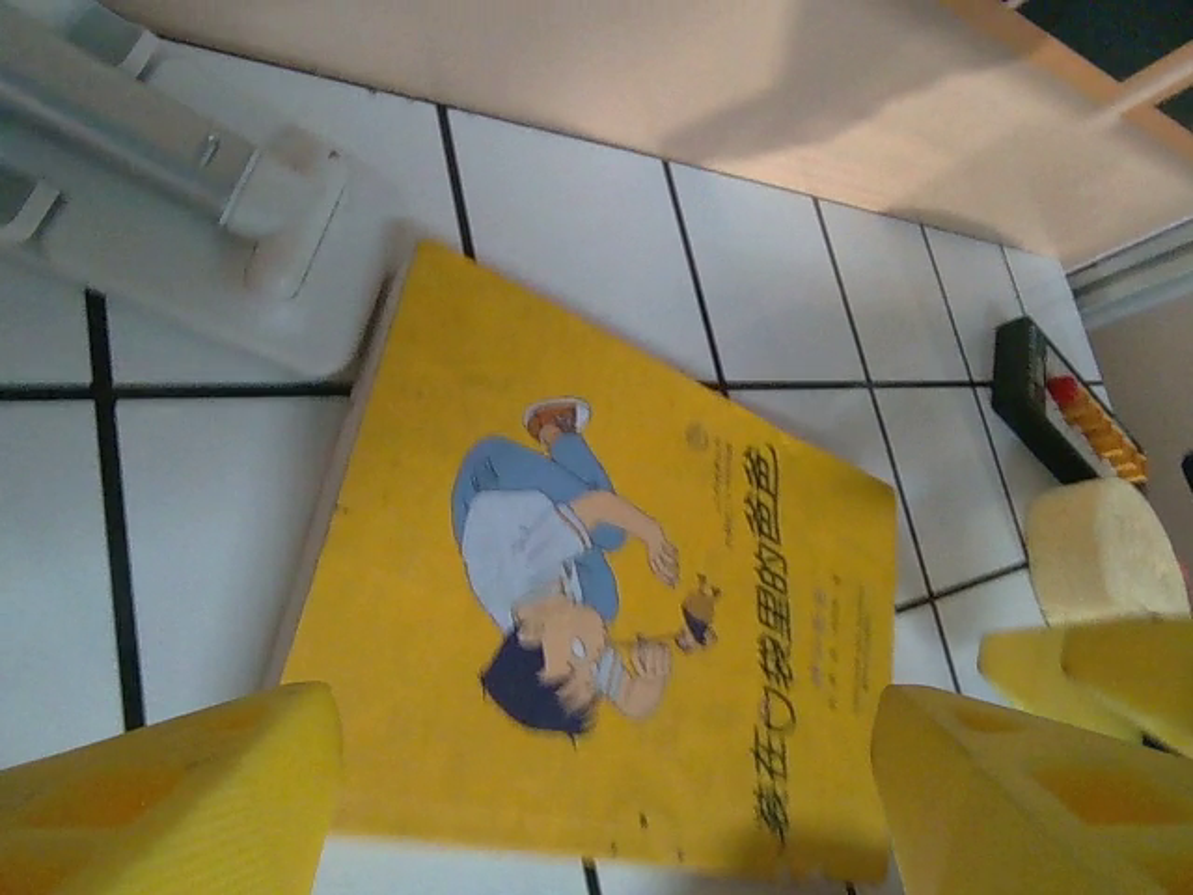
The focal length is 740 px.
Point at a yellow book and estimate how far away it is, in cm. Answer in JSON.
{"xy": [599, 614], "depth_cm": 20.4}
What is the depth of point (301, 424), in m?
0.185
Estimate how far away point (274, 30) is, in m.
0.198
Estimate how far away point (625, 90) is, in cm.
25.5
